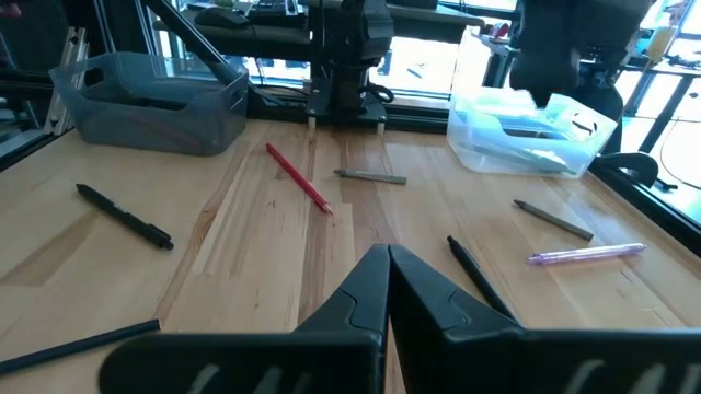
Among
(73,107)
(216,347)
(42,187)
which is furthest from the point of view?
(73,107)

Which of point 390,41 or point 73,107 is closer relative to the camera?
point 73,107

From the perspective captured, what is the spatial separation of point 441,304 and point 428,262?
259 millimetres

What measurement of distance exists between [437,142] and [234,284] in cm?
39.0

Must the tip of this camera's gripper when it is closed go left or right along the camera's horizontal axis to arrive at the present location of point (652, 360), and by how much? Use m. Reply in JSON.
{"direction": "right", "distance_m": 0.019}

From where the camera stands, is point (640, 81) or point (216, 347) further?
point (640, 81)

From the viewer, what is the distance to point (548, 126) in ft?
1.934

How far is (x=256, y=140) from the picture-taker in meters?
0.491

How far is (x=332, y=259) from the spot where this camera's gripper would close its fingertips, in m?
0.204

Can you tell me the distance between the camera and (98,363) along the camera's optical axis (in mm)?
209

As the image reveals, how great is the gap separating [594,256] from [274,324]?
314 millimetres

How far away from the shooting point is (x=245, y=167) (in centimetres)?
42.4

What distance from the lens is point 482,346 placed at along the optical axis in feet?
0.143

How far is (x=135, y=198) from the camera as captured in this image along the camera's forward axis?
0.349m

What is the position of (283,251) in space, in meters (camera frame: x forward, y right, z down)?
(0.310, -0.064, 0.047)

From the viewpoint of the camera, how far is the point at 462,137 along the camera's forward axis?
498 millimetres

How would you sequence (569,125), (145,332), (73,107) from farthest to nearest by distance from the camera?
(569,125)
(73,107)
(145,332)

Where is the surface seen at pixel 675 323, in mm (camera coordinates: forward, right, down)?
(289, 263, 104)

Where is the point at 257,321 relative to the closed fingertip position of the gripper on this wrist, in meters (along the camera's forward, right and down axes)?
(0.137, -0.079, 0.068)

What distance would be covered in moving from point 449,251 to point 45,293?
1.049 feet

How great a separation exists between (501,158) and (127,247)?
17.08 inches

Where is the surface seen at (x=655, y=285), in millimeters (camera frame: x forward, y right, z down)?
(327, 280, 82)

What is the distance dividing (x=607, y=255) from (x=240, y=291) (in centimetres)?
35.3

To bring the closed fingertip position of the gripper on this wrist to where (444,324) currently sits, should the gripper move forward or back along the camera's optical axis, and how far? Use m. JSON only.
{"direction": "back", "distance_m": 0.049}

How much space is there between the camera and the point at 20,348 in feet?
0.692

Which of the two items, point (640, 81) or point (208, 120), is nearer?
point (208, 120)

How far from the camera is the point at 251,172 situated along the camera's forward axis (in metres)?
0.418
